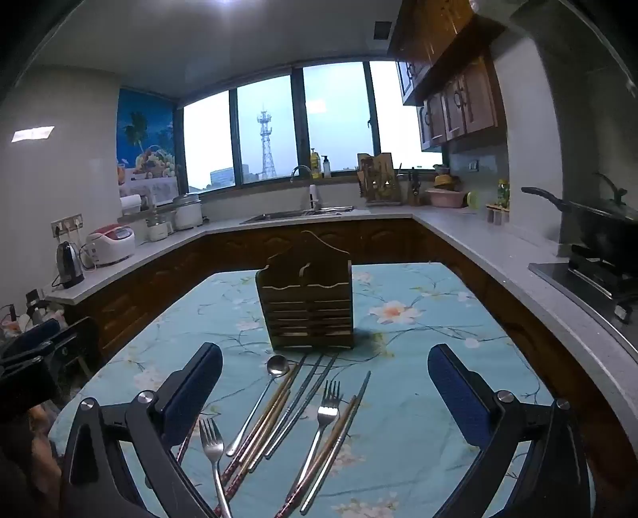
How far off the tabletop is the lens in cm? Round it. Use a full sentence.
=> The camera is 26 cm above the tabletop.
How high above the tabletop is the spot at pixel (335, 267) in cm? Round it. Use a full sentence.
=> The spot at pixel (335, 267) is 12 cm above the tabletop.
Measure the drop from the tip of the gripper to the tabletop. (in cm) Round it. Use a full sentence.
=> To bring its tips level with the tabletop, the hand must descend 18 cm.
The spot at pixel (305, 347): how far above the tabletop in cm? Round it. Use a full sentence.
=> Relative to the tabletop, the height of the spot at pixel (305, 347) is 0 cm.
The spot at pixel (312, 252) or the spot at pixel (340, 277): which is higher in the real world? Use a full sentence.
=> The one that's higher is the spot at pixel (312, 252).
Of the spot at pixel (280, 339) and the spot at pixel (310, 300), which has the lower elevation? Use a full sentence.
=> Of the spot at pixel (280, 339) and the spot at pixel (310, 300), the spot at pixel (280, 339) is lower.
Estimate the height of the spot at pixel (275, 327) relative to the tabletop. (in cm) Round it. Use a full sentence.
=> The spot at pixel (275, 327) is 4 cm above the tabletop.
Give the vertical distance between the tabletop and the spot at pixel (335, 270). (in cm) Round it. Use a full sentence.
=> Measured up from the tabletop, the spot at pixel (335, 270) is at 11 cm.
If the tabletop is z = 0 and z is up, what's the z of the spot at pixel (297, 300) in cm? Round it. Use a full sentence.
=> The spot at pixel (297, 300) is 9 cm above the tabletop.
